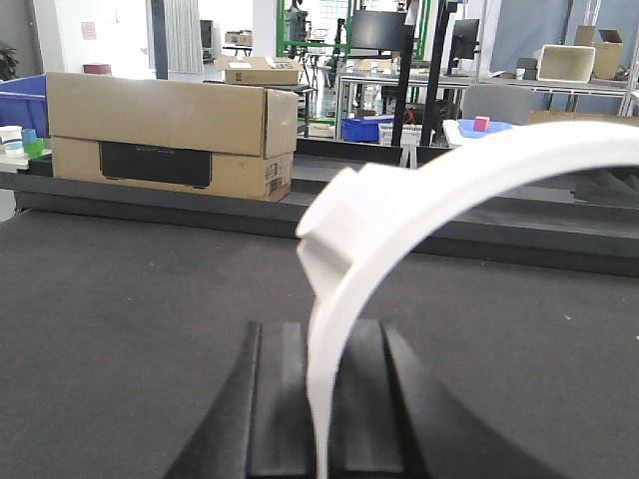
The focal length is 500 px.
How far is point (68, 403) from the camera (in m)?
0.565
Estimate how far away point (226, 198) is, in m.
0.980
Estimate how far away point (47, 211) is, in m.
1.080
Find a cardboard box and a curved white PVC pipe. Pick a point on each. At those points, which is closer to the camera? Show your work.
Cardboard box: pixel (207, 139), depth ≈ 97.6 cm
Curved white PVC pipe: pixel (373, 214), depth ≈ 8.8 cm
Depths: 8.8 < 97.6
Closer: curved white PVC pipe
